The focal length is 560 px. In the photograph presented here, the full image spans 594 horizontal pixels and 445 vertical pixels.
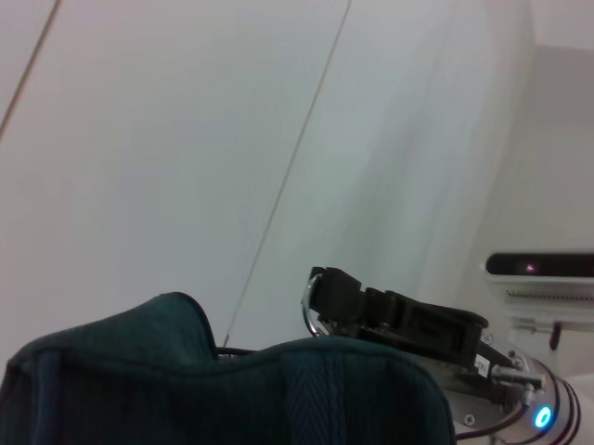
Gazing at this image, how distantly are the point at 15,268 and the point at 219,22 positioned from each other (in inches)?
11.85

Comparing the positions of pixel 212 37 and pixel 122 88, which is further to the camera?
pixel 212 37

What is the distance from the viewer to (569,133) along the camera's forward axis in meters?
1.70

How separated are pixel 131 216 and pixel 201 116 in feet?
0.42

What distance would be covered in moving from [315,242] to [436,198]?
0.52 meters

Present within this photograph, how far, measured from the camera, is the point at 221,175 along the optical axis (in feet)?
2.07

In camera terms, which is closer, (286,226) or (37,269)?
(37,269)

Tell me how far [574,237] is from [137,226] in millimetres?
1433

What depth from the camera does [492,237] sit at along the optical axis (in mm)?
1689

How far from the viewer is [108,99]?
1.585 ft

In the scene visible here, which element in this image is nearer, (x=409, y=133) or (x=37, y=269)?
(x=37, y=269)

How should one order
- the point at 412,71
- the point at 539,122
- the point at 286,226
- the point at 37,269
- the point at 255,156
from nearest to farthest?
1. the point at 37,269
2. the point at 255,156
3. the point at 286,226
4. the point at 412,71
5. the point at 539,122

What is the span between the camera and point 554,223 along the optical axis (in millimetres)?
1647

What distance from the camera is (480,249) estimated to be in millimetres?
1688

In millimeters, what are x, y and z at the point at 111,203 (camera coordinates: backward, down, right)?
(-515, -20, -163)

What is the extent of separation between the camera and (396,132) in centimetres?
99.7

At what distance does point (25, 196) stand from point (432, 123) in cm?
85.8

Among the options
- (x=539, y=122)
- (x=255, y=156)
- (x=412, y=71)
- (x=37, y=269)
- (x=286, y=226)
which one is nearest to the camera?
(x=37, y=269)

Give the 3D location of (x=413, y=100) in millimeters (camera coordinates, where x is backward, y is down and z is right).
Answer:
(-1021, -225, 220)

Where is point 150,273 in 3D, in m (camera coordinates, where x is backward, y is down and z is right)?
(-0.579, 0.049, -0.144)

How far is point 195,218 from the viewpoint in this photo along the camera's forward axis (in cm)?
61.4

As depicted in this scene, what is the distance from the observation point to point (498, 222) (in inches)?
66.68

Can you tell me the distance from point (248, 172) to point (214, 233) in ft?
0.27
